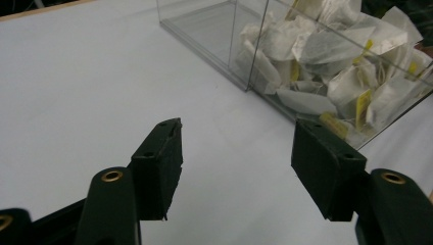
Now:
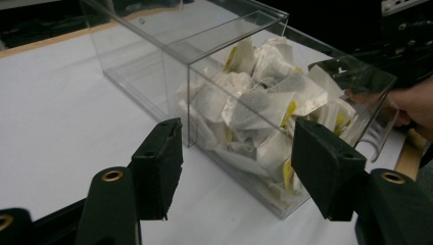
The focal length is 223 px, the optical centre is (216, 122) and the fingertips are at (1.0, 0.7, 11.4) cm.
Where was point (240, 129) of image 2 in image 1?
[311, 63]
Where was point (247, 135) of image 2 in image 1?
[316, 72]
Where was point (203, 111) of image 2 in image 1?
[269, 51]
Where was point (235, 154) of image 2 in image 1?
[300, 93]
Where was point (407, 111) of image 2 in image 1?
out of view
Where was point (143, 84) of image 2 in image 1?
[202, 34]
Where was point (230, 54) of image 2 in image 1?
[293, 2]
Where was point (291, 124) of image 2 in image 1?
[365, 61]
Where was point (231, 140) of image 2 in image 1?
[297, 79]
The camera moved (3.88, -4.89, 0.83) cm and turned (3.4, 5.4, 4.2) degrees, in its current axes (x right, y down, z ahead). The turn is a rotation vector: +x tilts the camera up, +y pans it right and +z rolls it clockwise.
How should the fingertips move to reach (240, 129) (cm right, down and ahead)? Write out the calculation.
Same point in image 1: (311, 63)
Lens distortion: small
Corrected for the turn = (311, 63) rotated by (-3.4, -5.4, -4.2) degrees = (282, 73)
Shift in y = 73 - 129 = -56 px
Pixels from centre = 73 - 122 = -49 px
Depth = (focal length * move down - pixels from centre * move ahead) / shift = (223 * (-4.89) - (-49) * 0.83) / (-56) = (-1090.47 - (-40.67)) / (-56) = -1049.8 / (-56) = 18.7 cm
Right of the camera = (x - centre x) * depth / focal length = (240 - 216) * 18.7 / 223 = 2.0 cm
Down from the camera = (y - centre y) * depth / focal length = (129 - 122) * 18.7 / 223 = 0.6 cm
Offset = (right, down, depth) - fingertips = (2.0, 0.6, 18.7) - (1.0, 0.7, 11.4) = (1.0, -0.1, 7.3) cm
Is that point where the fingertips would close? no
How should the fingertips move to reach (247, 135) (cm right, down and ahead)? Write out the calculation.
Same point in image 1: (316, 72)
Lens distortion: small
Corrected for the turn = (316, 72) rotated by (-3.4, -5.4, -4.2) degrees = (287, 81)
Shift in y = 81 - 135 = -54 px
Pixels from centre = 81 - 122 = -41 px
Depth = (focal length * move down - pixels from centre * move ahead) / shift = (223 * (-4.89) - (-41) * 0.83) / (-54) = (-1090.47 - (-34.03)) / (-54) = -1056.44 / (-54) = 19.6 cm
Right of the camera = (x - centre x) * depth / focal length = (247 - 216) * 19.6 / 223 = 2.7 cm
Down from the camera = (y - centre y) * depth / focal length = (135 - 122) * 19.6 / 223 = 1.1 cm
Offset = (right, down, depth) - fingertips = (2.7, 1.1, 19.6) - (1.0, 0.7, 11.4) = (1.7, 0.4, 8.2) cm
Is that point where the fingertips would close? no
